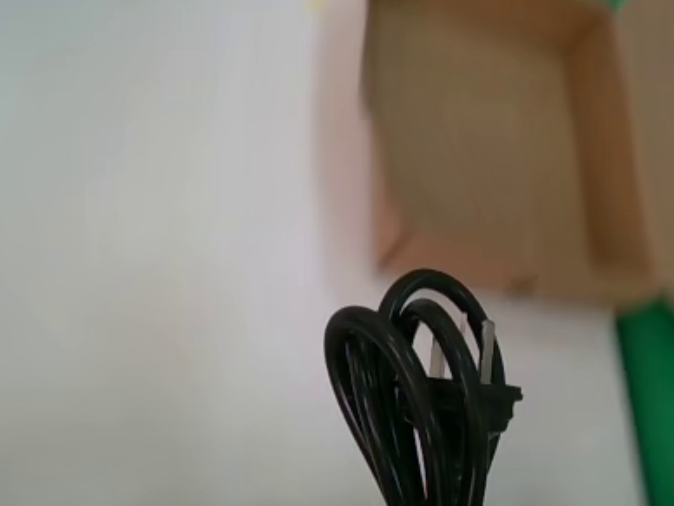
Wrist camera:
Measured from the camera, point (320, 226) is 41.3 centimetres away.
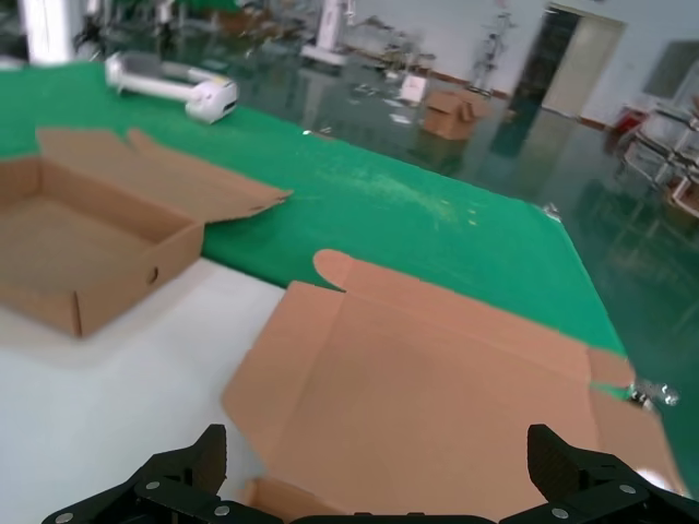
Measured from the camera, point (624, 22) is 520.5 centimetres away.
